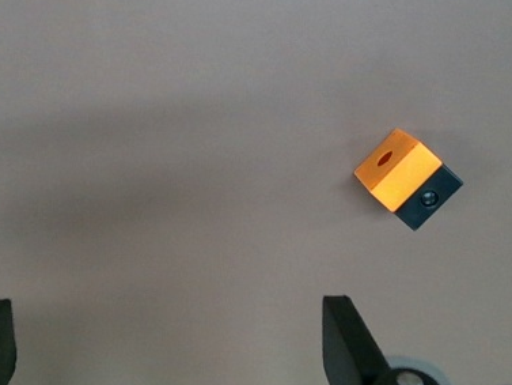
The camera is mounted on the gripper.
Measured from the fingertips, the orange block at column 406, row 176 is 42.8cm away.
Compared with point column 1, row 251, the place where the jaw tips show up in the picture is lower.
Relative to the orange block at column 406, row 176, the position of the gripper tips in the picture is lower.
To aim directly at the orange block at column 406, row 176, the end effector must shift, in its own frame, down.
